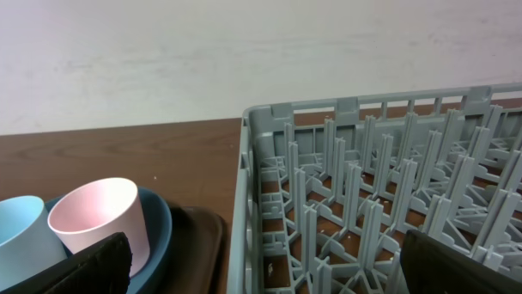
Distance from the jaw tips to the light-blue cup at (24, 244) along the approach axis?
About 104mm along the axis.
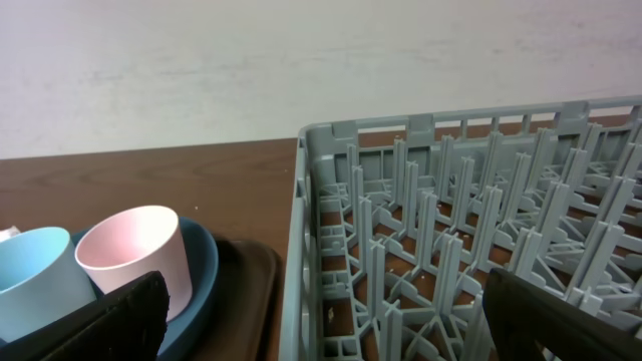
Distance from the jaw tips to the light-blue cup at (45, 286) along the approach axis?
About 105mm along the axis.
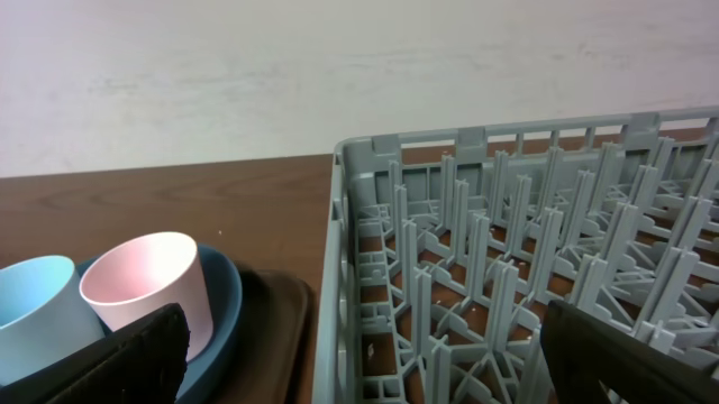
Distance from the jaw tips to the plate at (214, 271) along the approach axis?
About 192mm along the axis.
